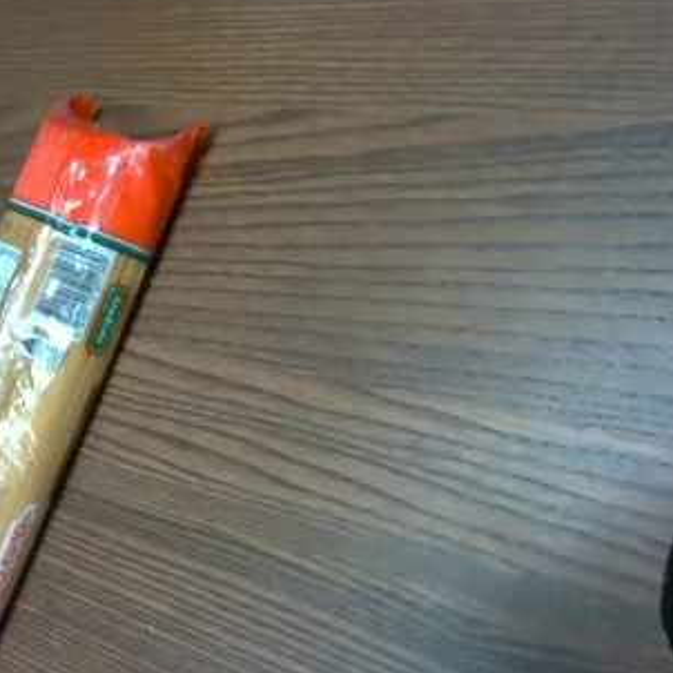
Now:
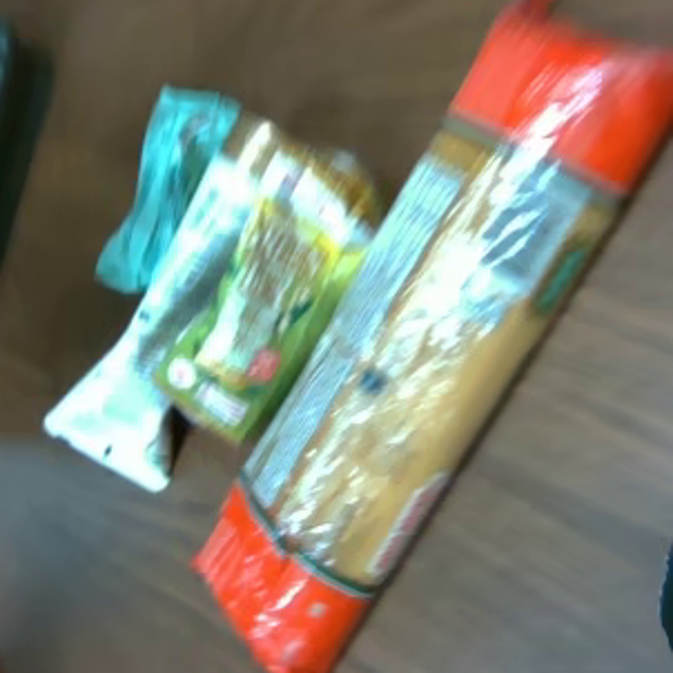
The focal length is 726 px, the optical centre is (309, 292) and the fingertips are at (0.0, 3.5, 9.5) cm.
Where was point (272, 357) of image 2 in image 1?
out of view
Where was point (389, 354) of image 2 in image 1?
out of view
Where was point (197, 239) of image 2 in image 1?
out of view
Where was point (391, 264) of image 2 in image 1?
out of view
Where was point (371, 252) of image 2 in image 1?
out of view
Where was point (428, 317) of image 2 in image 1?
[6, 367]
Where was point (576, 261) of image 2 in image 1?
[118, 307]
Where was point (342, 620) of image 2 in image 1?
out of view
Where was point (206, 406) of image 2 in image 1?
out of view
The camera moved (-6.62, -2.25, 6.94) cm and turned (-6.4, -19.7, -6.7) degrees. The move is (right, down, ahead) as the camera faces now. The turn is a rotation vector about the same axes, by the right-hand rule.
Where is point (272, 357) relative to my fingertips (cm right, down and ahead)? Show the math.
Same point in image 1: out of view, so can't triangulate
Estimated depth ≈ 33.0 cm
Right of the camera = (x - centre x) × depth / focal length = (272 - 309) × 33.0 / 726 = -1.7 cm
Down from the camera = (y - centre y) × depth / focal length = (357 - 292) × 33.0 / 726 = 3.0 cm
From the fingertips = (right, down, depth) - fingertips = (-1.7, 3.0, 33.0) - (0.0, 3.5, 9.5) = (-1.7, -0.5, 23.5) cm
Would closing now pinch that exact spot? no
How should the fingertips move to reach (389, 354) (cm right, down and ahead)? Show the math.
Same point in image 1: out of view, so can't triangulate
Estimated depth ≈ 28.7 cm
Right of the camera = (x - centre x) × depth / focal length = (389 - 309) × 28.7 / 726 = 3.2 cm
Down from the camera = (y - centre y) × depth / focal length = (354 - 292) × 28.7 / 726 = 2.5 cm
From the fingertips = (right, down, depth) - fingertips = (3.2, 2.5, 28.7) - (0.0, 3.5, 9.5) = (3.2, -1.0, 19.2) cm
Would closing now pinch that exact spot? no
